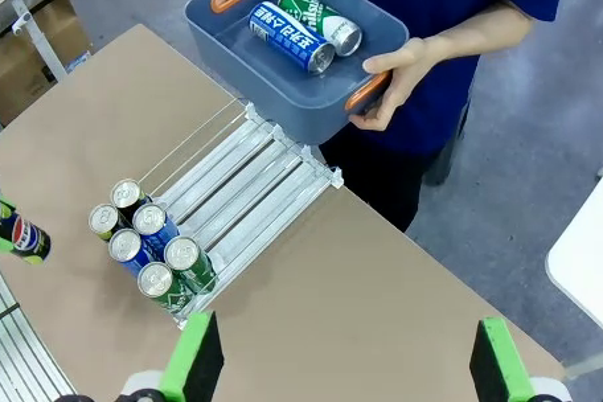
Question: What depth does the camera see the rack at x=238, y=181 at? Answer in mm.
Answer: 852

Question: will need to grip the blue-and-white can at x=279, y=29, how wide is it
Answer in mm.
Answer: 50

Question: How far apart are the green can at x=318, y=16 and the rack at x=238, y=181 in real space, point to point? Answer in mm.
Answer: 340

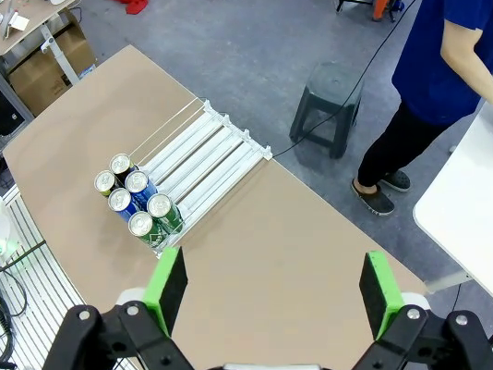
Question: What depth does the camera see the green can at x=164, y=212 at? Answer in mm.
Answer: 641

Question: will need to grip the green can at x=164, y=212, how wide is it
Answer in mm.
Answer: 50

